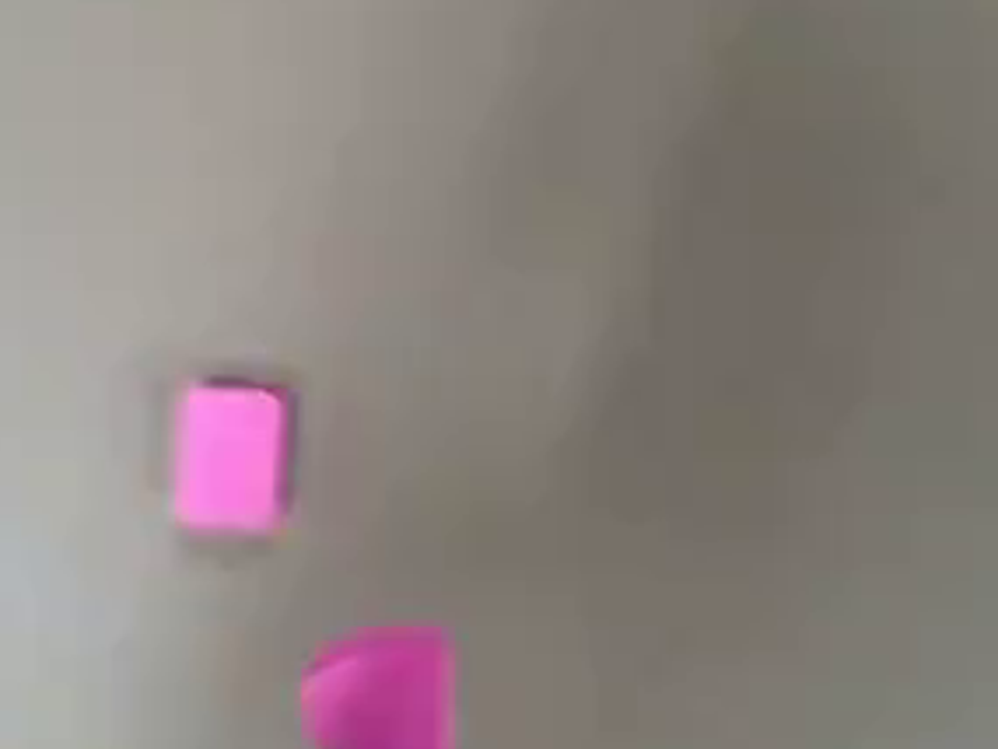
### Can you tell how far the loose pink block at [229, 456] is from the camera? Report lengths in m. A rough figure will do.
0.32 metres

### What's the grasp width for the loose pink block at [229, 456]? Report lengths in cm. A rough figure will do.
3 centimetres

